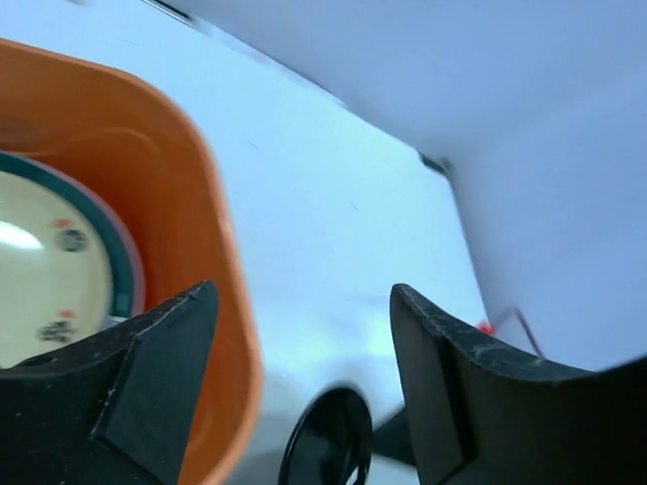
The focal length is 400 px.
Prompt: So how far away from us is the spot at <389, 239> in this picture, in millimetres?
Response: It's about 716 millimetres away.

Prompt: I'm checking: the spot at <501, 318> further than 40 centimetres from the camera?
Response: Yes

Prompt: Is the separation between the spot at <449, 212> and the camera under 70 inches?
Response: Yes

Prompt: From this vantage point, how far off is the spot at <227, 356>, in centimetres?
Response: Roughly 26.4 centimetres.

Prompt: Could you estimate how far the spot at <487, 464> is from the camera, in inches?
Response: 2.7 inches from the camera.

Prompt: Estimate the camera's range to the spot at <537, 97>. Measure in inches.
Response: It's 33.6 inches away.

